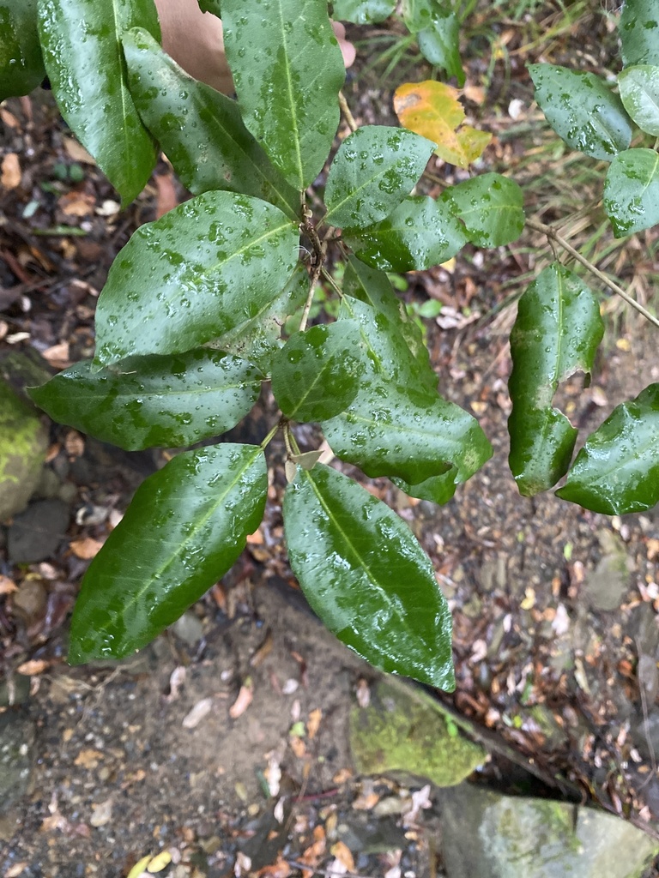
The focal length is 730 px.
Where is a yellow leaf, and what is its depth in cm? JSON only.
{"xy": [439, 120], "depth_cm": 37.6}
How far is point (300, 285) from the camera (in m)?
0.29
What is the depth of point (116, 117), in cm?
25.0
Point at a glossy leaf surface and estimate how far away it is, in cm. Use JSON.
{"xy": [541, 369], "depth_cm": 32.6}
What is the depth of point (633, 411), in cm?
31.7
